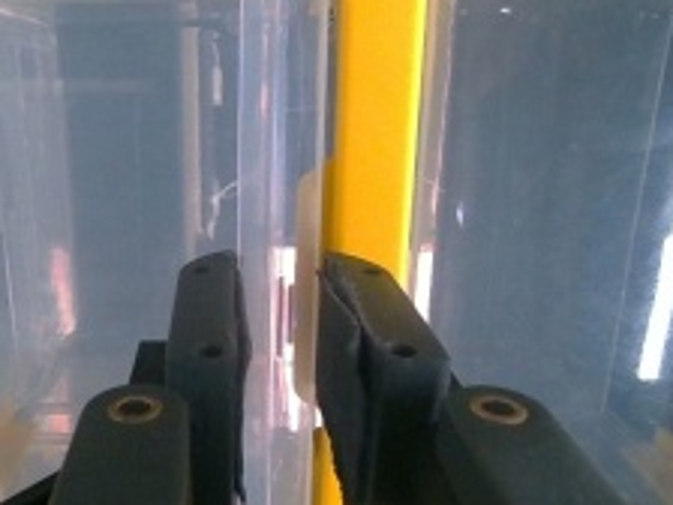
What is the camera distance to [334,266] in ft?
0.291

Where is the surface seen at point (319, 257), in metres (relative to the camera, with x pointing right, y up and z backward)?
(-0.003, -0.001, -0.093)

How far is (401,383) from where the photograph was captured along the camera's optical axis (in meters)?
0.073

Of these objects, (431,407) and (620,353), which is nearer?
(431,407)

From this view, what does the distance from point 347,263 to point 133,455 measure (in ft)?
0.134

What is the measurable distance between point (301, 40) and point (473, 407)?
5.0 cm

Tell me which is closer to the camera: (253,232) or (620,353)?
(253,232)

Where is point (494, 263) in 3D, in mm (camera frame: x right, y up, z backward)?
(42, -3, -188)

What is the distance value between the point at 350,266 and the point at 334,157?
14mm

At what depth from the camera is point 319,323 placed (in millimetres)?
91

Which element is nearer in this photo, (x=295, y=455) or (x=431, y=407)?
(x=431, y=407)

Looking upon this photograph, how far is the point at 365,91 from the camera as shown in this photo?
85 mm

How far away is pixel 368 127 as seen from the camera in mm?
87

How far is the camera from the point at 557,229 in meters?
0.188

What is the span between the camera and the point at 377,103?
0.086 m

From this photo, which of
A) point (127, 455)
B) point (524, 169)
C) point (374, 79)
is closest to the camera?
point (127, 455)

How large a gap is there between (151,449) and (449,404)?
1.26 inches

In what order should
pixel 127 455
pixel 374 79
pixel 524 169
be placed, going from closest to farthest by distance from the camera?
1. pixel 127 455
2. pixel 374 79
3. pixel 524 169

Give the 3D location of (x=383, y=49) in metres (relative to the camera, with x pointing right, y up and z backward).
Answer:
(0.005, 0.025, -0.085)

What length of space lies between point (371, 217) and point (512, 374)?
4.83 inches

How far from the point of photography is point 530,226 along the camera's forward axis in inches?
7.36

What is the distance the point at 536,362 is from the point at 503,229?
0.040 metres

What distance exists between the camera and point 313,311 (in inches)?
3.64
